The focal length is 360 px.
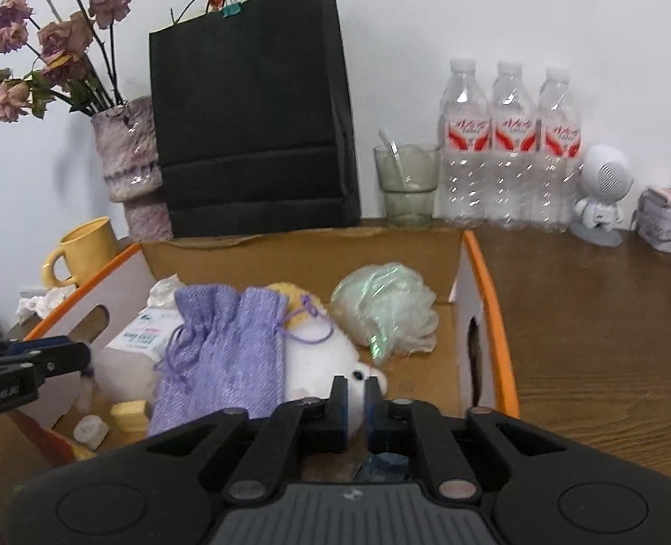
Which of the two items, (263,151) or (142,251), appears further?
(263,151)

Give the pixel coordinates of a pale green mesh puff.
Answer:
[384,306]

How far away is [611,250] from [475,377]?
1.151ft

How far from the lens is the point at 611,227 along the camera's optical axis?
1.269ft

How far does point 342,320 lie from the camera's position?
0.24 meters

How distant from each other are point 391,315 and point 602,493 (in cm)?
18.4

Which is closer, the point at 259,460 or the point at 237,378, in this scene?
the point at 259,460

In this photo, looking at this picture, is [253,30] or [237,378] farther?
[253,30]

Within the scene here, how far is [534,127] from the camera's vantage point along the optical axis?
36.7 centimetres

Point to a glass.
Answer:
[406, 184]

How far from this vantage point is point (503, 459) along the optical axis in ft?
0.19

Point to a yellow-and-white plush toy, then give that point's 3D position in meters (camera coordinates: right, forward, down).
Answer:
[319, 352], at (-0.009, 0.195, 0.044)

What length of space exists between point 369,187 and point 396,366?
32.6 cm

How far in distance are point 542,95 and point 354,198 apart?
29.3 centimetres

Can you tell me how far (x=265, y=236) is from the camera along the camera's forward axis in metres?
0.31

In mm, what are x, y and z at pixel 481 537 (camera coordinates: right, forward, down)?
(21, 39, 39)

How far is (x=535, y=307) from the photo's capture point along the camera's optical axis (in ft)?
0.94

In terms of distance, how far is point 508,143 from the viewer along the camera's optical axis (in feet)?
1.26

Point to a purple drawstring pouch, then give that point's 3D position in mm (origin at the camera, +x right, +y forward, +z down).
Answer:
[223, 343], at (-63, 190, 39)

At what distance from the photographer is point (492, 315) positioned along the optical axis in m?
0.17

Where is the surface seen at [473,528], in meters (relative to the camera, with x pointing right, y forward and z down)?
(0.021, 0.041, 0.039)
